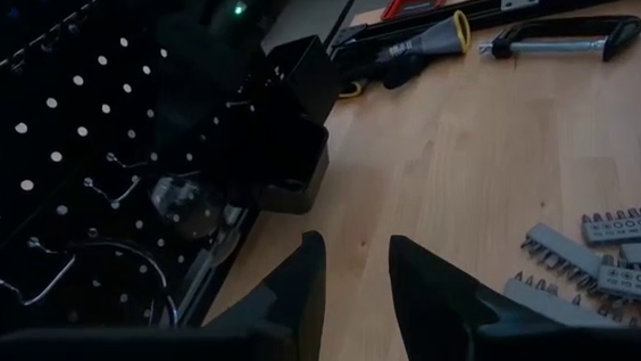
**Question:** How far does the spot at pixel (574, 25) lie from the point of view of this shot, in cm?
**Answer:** I'd say 47.2 cm.

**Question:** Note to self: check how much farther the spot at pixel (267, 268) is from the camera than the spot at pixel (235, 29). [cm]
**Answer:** The spot at pixel (267, 268) is farther by 13.0 cm.

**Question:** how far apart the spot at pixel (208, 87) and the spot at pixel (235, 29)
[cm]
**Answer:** That's roughly 7.4 cm.

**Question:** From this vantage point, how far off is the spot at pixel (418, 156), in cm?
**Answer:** Its depth is about 45.1 cm.

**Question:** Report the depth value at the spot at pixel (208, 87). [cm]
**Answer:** 25.2 cm or so.

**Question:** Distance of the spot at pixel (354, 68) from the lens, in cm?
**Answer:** The depth is 61.1 cm.

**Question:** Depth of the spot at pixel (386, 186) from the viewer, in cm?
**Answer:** The camera is 43.9 cm from the spot at pixel (386, 186).

